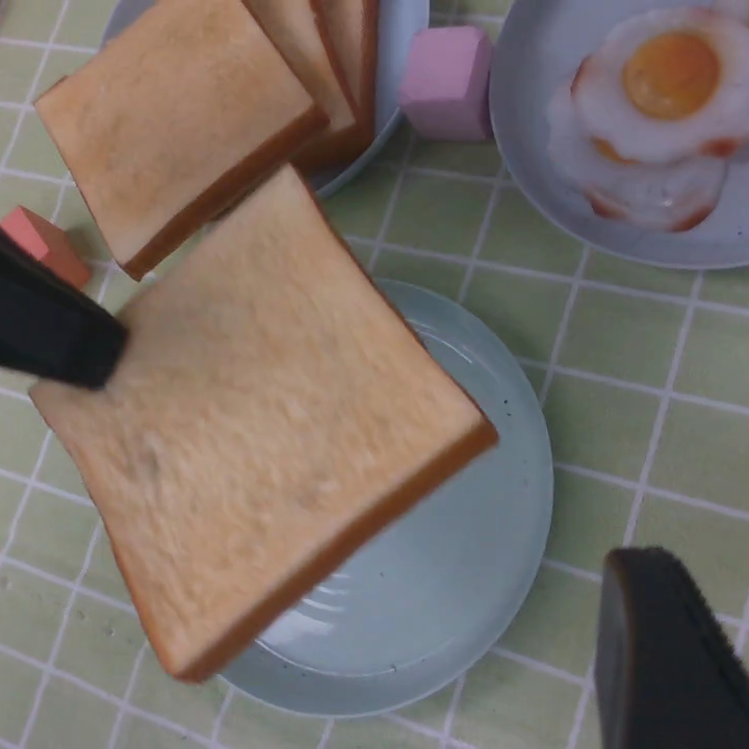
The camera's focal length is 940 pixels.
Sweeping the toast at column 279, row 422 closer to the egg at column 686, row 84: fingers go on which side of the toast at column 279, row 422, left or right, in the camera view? left
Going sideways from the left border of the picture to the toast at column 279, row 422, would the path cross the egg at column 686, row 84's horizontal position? no
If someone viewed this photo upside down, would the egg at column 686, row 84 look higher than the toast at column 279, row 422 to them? no
